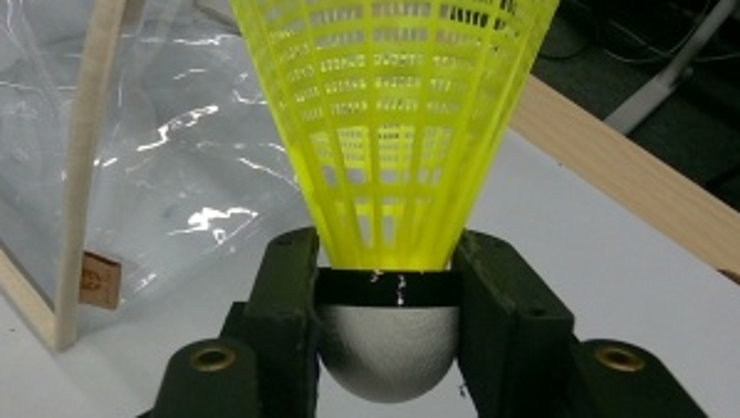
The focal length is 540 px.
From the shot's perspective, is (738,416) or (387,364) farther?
(738,416)

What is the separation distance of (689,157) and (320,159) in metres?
1.576

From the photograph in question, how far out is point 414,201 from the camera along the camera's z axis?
0.090 m

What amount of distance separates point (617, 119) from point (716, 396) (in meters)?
1.264

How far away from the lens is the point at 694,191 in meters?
0.432

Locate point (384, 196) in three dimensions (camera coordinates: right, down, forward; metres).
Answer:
(0.002, -0.002, 0.090)

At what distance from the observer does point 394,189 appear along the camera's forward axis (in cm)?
8.9

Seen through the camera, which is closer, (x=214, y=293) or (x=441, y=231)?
(x=441, y=231)

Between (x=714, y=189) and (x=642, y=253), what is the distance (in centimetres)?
120.3

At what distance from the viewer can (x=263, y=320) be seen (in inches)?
2.86

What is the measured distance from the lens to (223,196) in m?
0.323

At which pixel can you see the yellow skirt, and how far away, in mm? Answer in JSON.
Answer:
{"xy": [399, 82], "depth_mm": 84}

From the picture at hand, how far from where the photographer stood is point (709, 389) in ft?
0.998

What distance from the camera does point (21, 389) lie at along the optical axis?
237mm

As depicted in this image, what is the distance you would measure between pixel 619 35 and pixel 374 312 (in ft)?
6.049

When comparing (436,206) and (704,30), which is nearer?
(436,206)

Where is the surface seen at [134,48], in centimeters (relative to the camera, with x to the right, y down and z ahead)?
(-16.9, -11.5, 38.4)

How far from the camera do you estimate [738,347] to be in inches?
12.79
